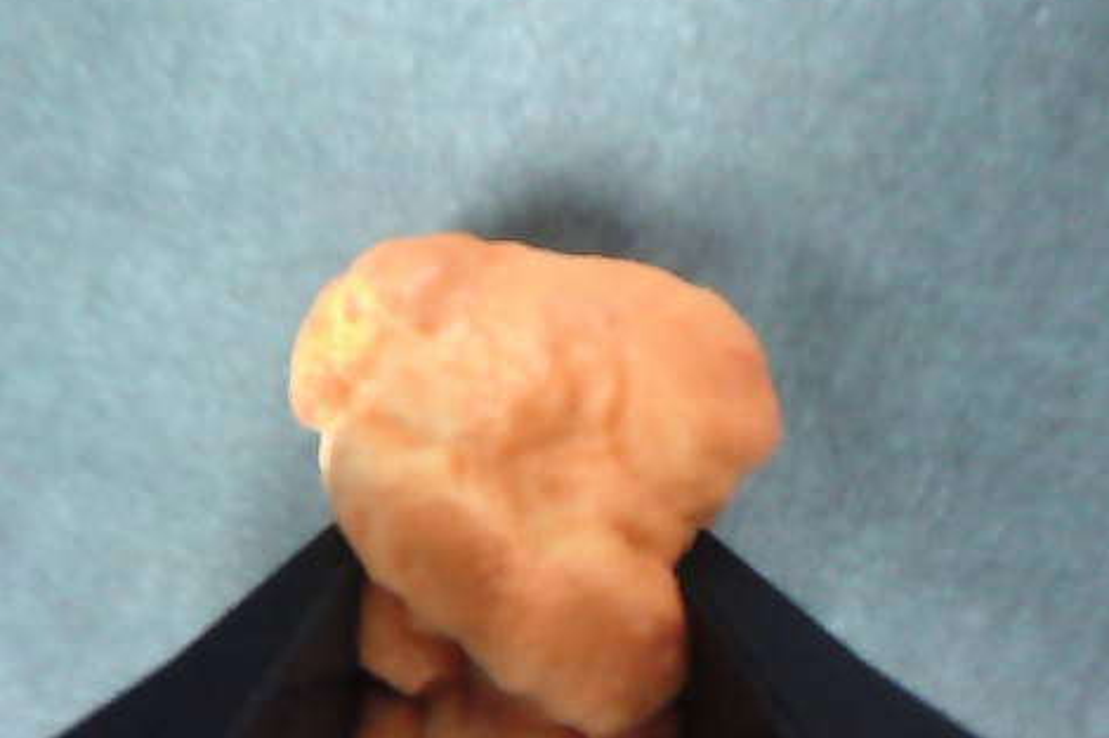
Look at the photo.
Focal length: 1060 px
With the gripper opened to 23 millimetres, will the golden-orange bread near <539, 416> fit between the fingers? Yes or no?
No.
